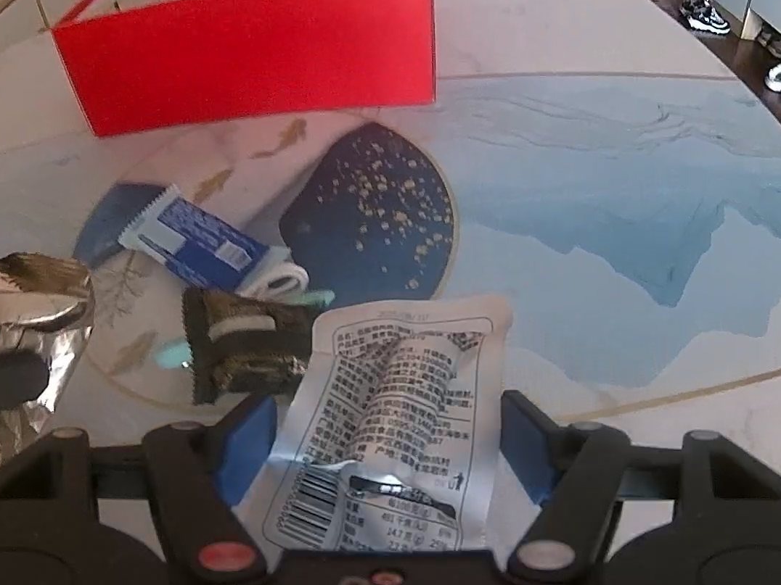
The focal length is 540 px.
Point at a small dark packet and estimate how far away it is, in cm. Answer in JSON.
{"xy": [242, 349], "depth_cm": 20.7}
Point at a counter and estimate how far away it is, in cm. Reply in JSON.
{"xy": [655, 230], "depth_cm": 29.3}
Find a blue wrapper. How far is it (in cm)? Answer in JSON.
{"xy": [191, 244], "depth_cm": 28.1}
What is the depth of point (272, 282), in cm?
27.0
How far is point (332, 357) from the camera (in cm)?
15.5
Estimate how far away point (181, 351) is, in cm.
25.8
